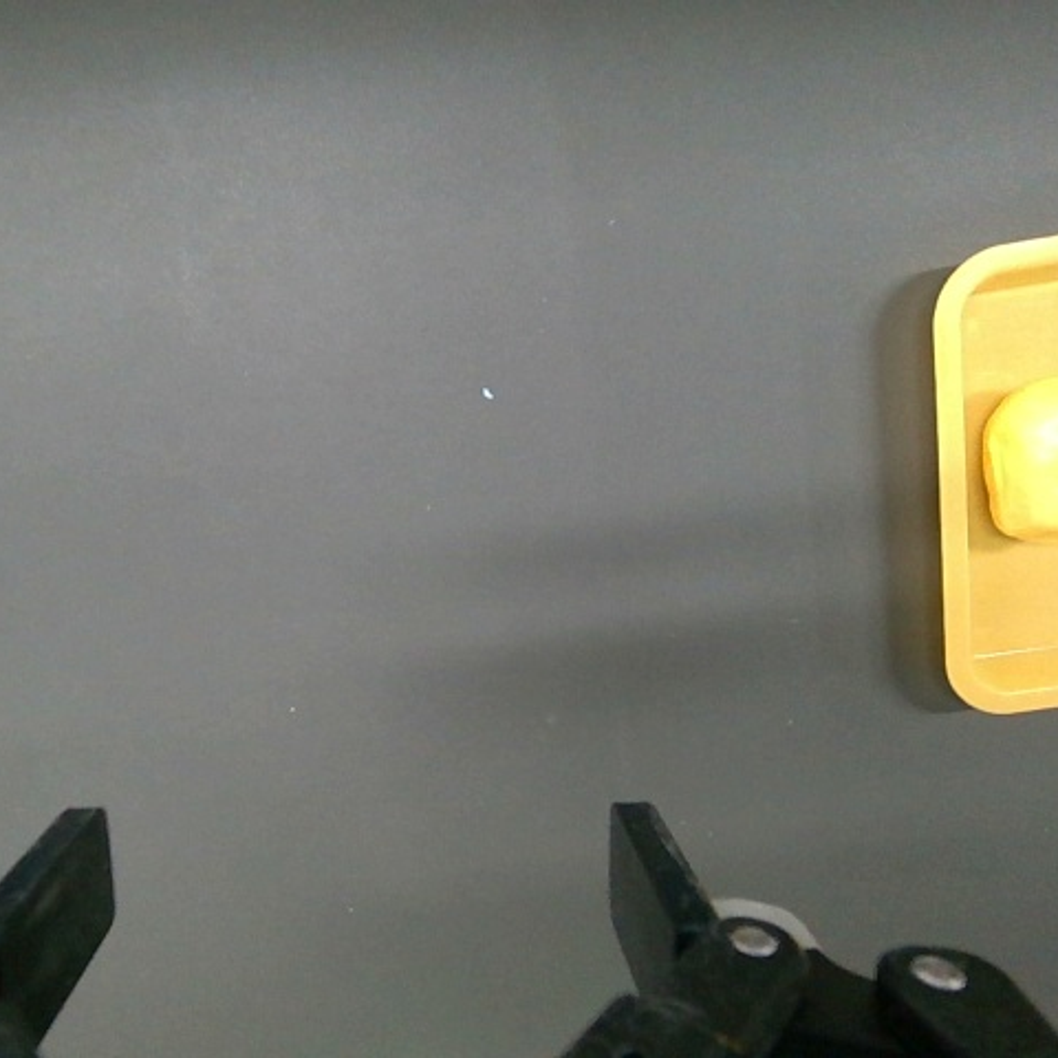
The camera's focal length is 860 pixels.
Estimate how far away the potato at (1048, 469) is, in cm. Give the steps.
Actual size ≈ 8.5 cm
Endpoints: (1048, 380), (1048, 538)
Apparent size = 538 − 380 = 158 px
Depth = focal length × actual size / apparent size = 860 × 8.5 / 158 = 46.3 cm
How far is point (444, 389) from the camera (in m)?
0.486
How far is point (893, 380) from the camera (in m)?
0.481
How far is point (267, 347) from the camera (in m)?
0.484
